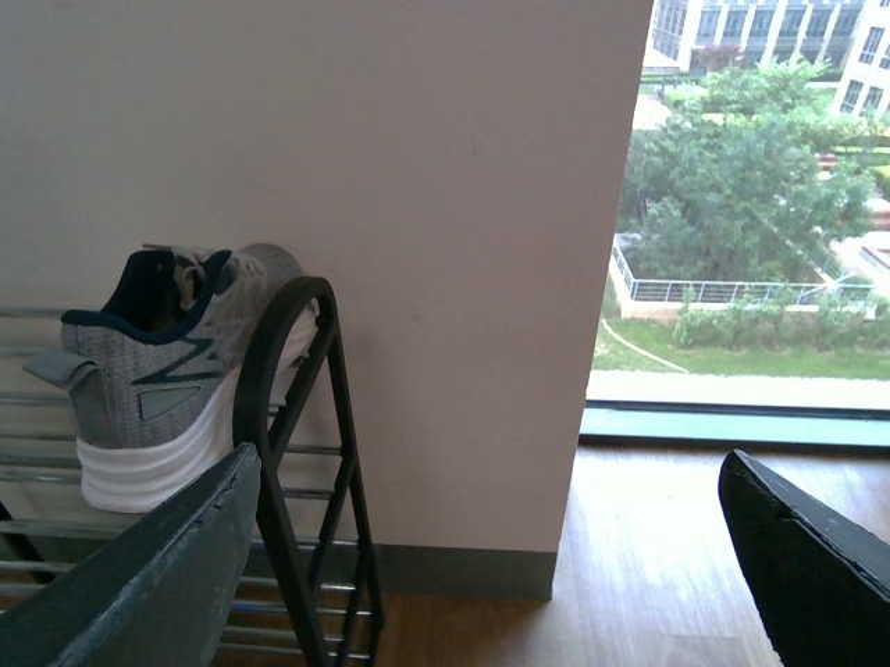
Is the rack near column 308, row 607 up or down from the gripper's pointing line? down
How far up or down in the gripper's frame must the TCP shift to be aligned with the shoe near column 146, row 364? down: 3.5 in
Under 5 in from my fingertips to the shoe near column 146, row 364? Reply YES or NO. NO
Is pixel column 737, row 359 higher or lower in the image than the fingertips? higher
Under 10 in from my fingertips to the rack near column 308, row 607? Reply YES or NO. NO
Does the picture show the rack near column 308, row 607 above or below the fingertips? below
